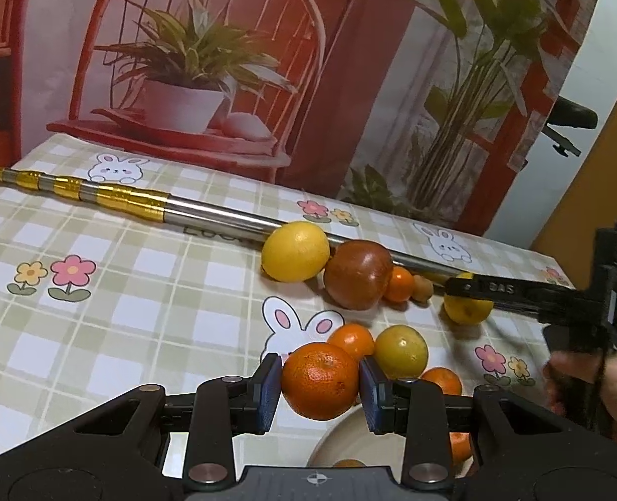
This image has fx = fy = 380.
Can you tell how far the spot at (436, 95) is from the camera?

About 62.5 centimetres from the camera.

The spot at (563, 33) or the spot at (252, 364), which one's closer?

The spot at (252, 364) is closer to the camera.

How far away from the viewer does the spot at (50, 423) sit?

Estimated at 16.8 centimetres.

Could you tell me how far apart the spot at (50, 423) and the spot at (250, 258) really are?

roughly 23.4 centimetres

